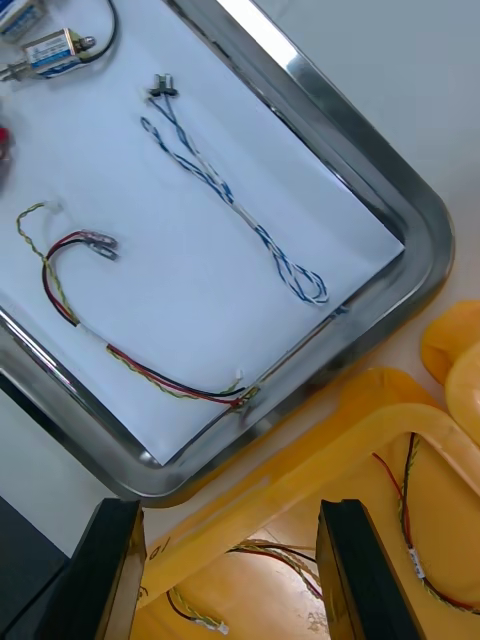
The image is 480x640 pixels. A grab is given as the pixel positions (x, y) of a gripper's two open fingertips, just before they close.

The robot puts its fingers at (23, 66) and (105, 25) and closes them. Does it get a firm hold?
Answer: Yes

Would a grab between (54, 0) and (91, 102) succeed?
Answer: Yes

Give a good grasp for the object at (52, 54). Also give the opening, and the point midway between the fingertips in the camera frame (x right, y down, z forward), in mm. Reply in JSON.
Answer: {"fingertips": [[54, 18], [78, 91]], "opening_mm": 38, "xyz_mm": [-92, -147, 217]}

